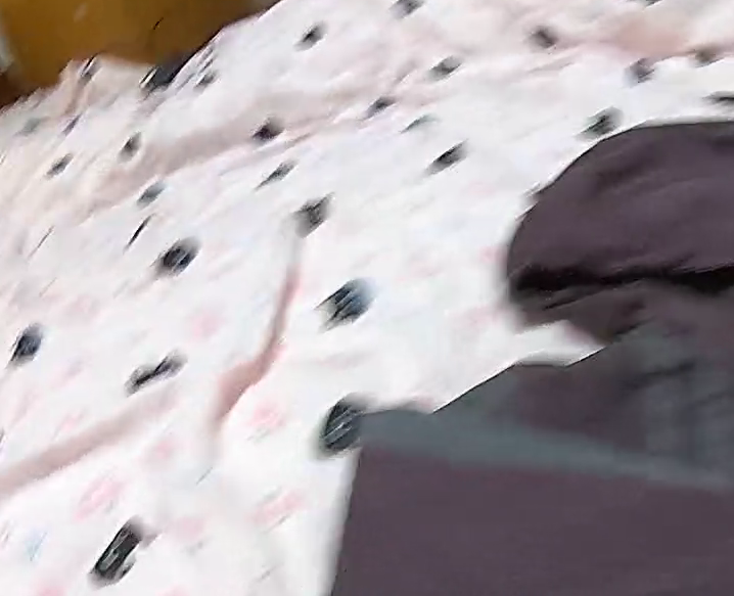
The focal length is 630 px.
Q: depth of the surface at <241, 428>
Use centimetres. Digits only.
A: 28.5
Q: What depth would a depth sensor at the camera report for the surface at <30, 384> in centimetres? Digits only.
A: 38.6
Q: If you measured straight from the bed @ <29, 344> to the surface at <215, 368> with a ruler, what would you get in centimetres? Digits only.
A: 22.2
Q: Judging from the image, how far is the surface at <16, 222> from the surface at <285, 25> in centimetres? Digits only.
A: 41.5
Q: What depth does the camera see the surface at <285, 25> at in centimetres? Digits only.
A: 76.8
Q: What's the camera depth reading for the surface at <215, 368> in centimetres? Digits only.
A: 31.7
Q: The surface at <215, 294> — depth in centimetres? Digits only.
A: 40.9
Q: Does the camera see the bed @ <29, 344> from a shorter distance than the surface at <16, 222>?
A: Yes
